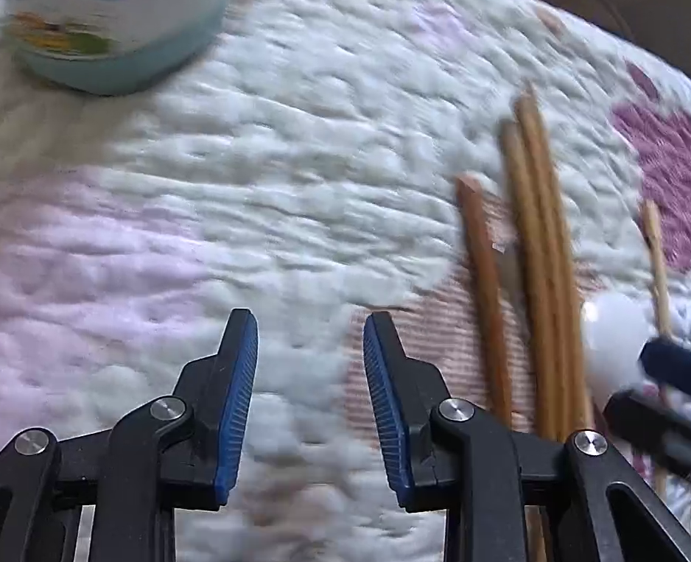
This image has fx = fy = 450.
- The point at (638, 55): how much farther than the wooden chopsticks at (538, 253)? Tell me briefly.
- 6.1 centimeters farther.
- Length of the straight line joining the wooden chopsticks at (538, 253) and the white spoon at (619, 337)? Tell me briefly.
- Close to 6.3 centimeters.
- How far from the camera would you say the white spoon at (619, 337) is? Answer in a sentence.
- The depth is 18.4 centimeters.
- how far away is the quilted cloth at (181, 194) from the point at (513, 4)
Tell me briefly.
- Just about 20.6 centimeters.
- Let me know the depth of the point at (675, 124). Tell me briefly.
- Estimated at 23.5 centimeters.
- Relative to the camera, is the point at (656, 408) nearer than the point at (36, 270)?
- Yes.
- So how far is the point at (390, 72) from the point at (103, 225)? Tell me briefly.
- approx 13.4 centimeters
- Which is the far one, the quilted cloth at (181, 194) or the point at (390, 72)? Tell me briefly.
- The point at (390, 72), by depth.
